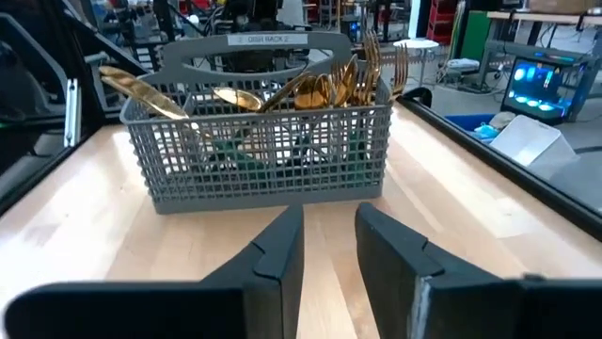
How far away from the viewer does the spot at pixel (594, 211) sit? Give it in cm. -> ~35.2 cm.
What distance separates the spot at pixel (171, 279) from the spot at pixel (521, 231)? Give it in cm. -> ~38.5 cm.
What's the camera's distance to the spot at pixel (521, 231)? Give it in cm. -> ~34.6 cm.
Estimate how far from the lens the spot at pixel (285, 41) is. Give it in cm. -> ~39.8 cm.
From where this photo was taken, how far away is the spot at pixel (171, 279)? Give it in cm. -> ~30.1 cm.
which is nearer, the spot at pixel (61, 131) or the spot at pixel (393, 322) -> The spot at pixel (393, 322).
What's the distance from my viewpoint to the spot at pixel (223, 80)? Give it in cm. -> ~41.2 cm.
